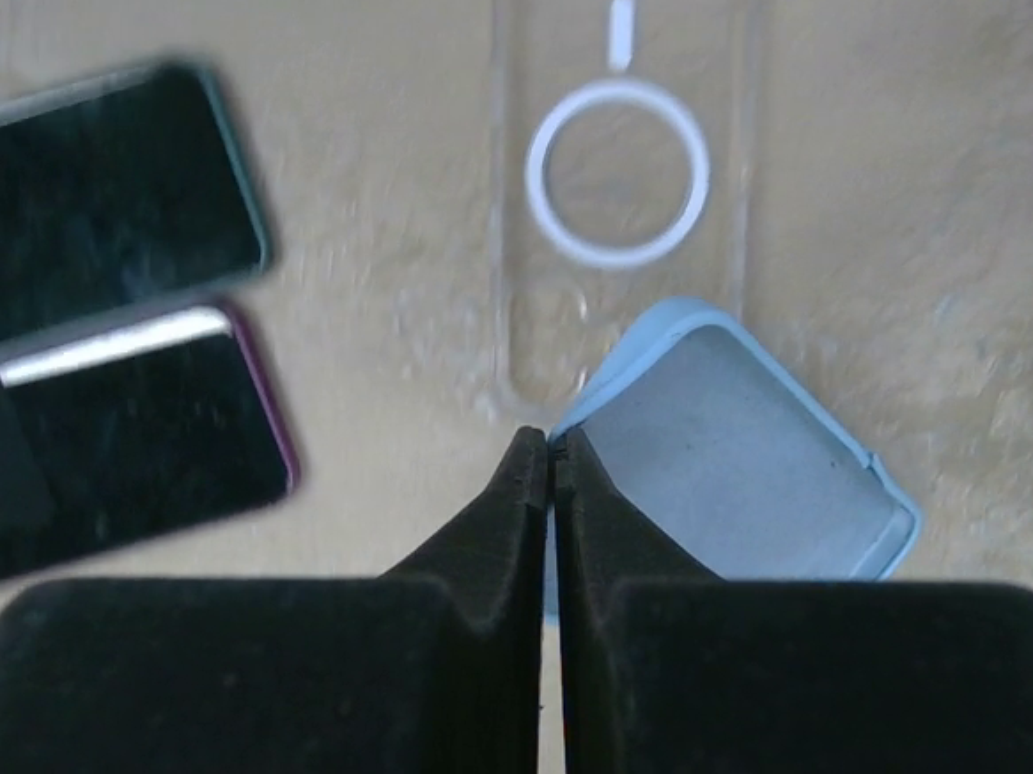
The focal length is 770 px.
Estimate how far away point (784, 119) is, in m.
0.230
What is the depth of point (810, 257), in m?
0.237
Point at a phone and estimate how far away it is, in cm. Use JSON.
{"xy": [105, 445], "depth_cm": 24.7}
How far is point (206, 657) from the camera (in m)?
0.033
